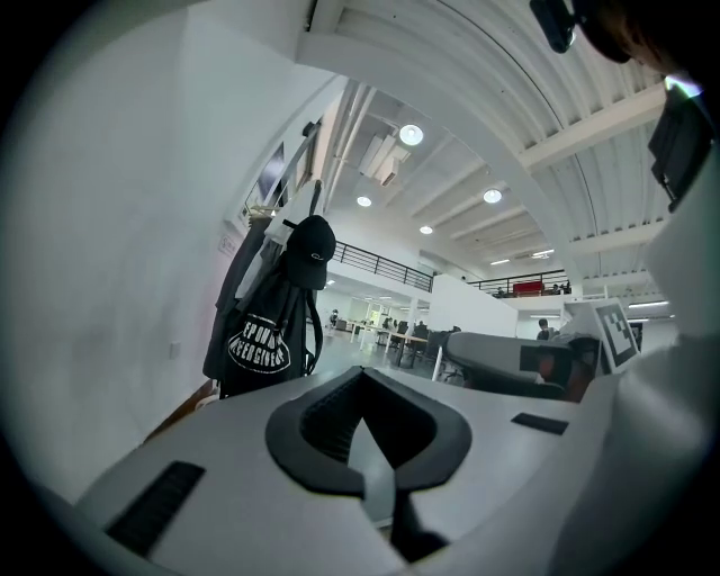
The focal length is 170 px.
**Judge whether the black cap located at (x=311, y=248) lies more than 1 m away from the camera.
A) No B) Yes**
A

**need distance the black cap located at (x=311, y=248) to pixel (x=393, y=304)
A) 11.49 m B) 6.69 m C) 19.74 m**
B

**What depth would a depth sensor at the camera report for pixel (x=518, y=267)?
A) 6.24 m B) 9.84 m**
A

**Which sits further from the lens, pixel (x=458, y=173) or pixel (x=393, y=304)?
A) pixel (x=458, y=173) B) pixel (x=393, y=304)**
B

